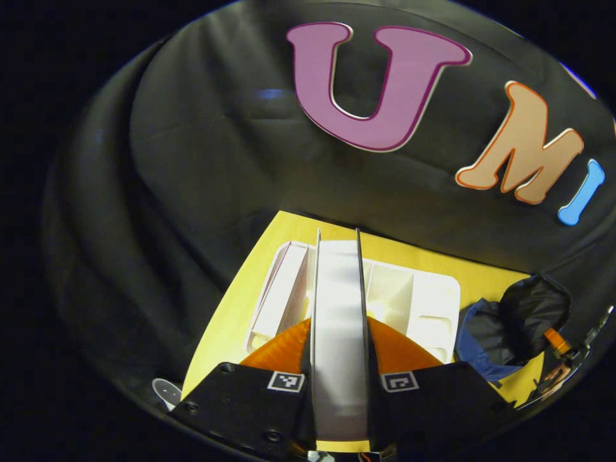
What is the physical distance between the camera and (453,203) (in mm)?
398

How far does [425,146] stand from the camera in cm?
31.6

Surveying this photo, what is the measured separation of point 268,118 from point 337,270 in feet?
1.325

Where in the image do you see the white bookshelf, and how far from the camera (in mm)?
(407, 301), 317 mm

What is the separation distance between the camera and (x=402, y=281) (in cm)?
34.9

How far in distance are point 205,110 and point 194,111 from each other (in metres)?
0.033

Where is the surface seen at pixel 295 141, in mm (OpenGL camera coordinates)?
(-34, 221, -411)

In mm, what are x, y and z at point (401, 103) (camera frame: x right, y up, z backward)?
(123, 210, -218)

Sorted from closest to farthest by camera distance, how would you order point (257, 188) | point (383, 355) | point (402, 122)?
point (383, 355), point (402, 122), point (257, 188)

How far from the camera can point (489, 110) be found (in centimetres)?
18.8

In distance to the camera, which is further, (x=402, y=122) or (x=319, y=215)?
(x=319, y=215)

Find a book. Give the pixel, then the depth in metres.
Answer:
[337, 321], 0.112 metres

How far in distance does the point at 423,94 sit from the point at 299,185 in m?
0.387

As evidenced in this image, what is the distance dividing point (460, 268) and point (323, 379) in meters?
0.676

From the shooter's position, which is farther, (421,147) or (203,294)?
(203,294)

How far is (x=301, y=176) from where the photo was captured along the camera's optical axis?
0.494 metres

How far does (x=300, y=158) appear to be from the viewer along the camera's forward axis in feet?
1.471

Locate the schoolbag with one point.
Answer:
(509,326)

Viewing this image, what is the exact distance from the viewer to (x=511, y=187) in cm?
28.1

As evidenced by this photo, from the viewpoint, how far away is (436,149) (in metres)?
0.311
